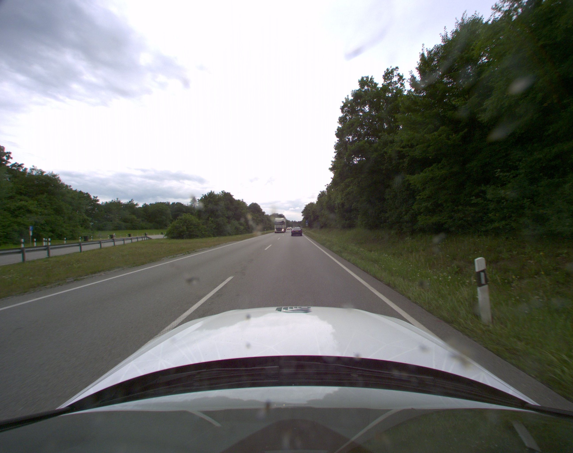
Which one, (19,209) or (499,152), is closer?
(499,152)

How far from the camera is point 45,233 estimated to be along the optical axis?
33.3 metres

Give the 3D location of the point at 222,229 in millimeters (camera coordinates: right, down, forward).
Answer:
(-17569, 1132, 55474)

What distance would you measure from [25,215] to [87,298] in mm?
43885

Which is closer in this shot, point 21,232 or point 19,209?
point 21,232

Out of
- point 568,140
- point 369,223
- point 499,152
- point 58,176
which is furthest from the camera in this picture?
point 58,176

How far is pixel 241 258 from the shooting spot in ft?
34.4

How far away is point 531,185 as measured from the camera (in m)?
6.52

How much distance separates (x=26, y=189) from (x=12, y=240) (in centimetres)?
1499

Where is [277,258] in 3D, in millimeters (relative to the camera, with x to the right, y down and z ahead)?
(-629, 1593, 10585)

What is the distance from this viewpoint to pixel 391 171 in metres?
15.0

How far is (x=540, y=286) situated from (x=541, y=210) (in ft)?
9.86

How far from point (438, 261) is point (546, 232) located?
2816mm

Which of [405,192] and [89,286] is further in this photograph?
[405,192]

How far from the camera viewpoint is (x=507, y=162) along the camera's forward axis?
7.74m

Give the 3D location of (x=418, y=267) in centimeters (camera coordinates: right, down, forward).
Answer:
(402, 131, 671)

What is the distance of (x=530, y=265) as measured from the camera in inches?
220

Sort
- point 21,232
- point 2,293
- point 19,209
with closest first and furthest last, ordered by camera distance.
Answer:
point 2,293 < point 21,232 < point 19,209

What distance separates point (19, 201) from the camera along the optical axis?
1215 inches

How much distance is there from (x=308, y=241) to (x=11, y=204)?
42380 mm

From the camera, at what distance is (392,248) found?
38.8ft

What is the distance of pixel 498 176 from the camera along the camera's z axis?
805 cm

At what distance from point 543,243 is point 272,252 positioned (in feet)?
35.7
